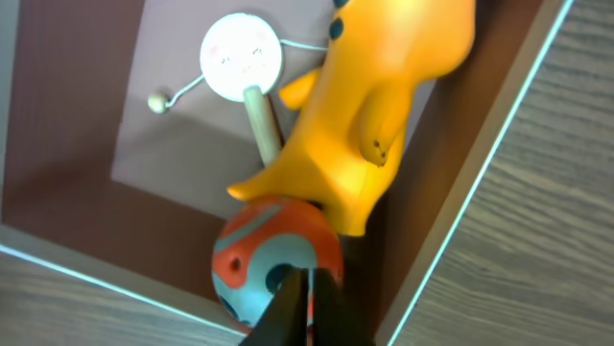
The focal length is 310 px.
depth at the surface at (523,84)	11 centimeters.
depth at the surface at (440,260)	22 centimeters.
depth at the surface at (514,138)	20 centimeters.
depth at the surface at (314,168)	15 centimeters.
